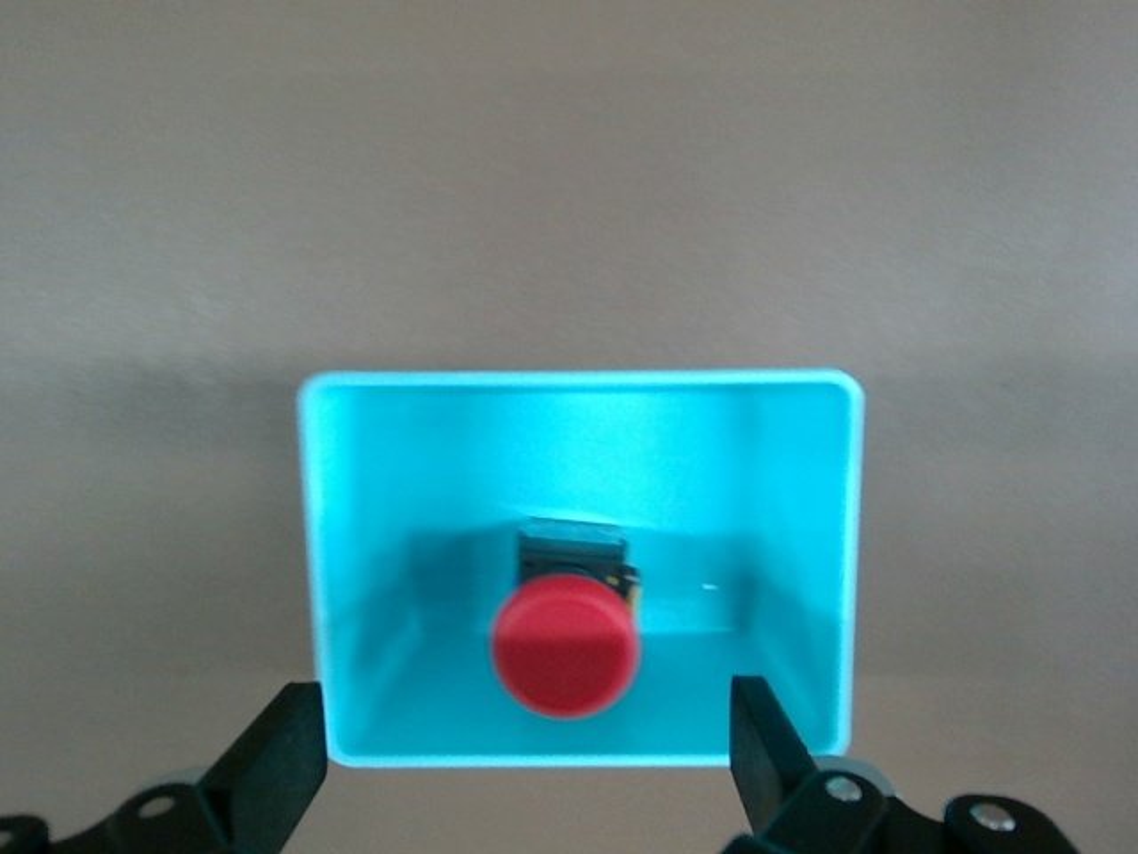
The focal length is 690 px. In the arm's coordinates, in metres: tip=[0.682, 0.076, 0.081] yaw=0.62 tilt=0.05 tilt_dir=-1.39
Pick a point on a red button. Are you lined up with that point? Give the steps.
Red button: pixel (566, 641)
Spot straight below the gripper: (538, 652)
Offset right in the picture: about 0.007 m
Offset up in the picture: about 0.003 m
Picture right, in the arm's axes = (cos(yaw), sin(yaw)) = (cos(0.62), sin(0.62)) = (0.814, 0.581)
Picture up, in the arm's axes = (-sin(yaw), cos(yaw)) = (-0.581, 0.814)
Move = offset right * picture right + offset up * picture up = 0.007 * (0.814, 0.581) + 0.003 * (-0.581, 0.814) = (0.004, 0.007) m
Goal = tip + move = (0.682, 0.076) + (0.004, 0.007) = (0.686, 0.083) m
Length of the move = sqrt(0.004^2 + 0.007^2) = 0.008 m
Lined up (within 0.02 m)? 0.008 < 0.02, so yes
